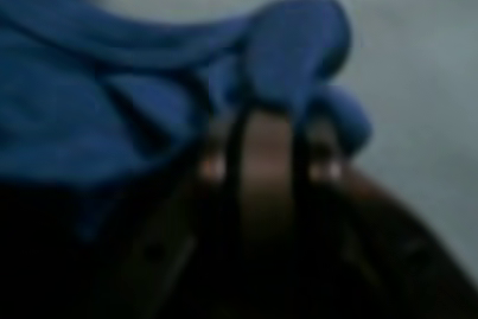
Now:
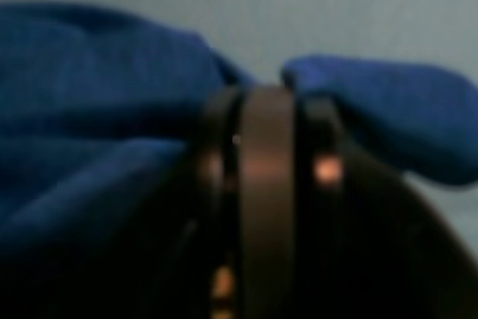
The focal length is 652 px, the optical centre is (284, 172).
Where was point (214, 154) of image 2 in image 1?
on the gripper
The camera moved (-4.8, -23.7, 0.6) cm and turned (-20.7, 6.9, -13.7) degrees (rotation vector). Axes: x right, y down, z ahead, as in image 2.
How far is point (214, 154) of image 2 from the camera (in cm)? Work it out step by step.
In image 1: it moves with the camera, so can't triangulate
Estimated depth: about 9.9 cm
